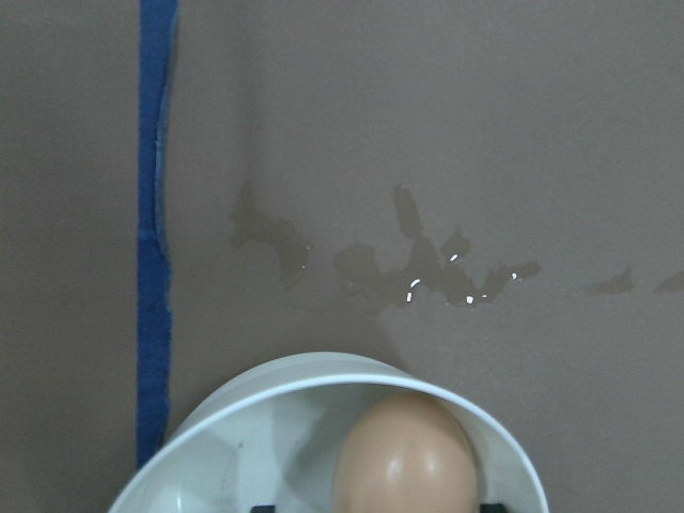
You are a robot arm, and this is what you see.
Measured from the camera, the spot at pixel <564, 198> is 17.1 centimetres away.
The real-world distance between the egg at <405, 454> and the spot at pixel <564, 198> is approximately 10.1 centimetres.
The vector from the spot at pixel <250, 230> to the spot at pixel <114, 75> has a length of 5.8 centimetres.
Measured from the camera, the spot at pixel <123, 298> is 15.2 centimetres away.
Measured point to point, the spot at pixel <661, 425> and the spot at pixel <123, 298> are 20.3 centimetres apart.
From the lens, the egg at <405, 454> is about 14.1 centimetres away.
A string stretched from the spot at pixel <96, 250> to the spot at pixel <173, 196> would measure 2.8 centimetres.
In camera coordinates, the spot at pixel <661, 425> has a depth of 19.3 centimetres.
